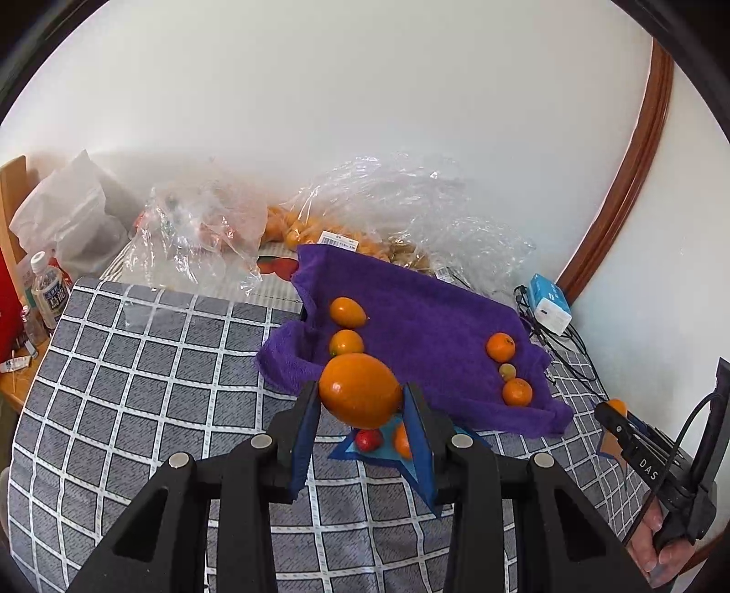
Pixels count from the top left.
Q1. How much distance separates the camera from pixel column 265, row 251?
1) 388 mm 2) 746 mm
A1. 1

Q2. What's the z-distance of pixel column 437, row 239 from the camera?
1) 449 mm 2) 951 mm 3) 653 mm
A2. 1

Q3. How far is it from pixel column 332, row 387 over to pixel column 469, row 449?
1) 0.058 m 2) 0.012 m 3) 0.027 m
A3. 1

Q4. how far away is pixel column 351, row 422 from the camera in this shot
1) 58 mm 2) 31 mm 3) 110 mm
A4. 3

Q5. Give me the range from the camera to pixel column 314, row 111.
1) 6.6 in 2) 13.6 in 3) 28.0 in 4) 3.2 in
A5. 2

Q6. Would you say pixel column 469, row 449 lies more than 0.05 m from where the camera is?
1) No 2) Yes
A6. 2

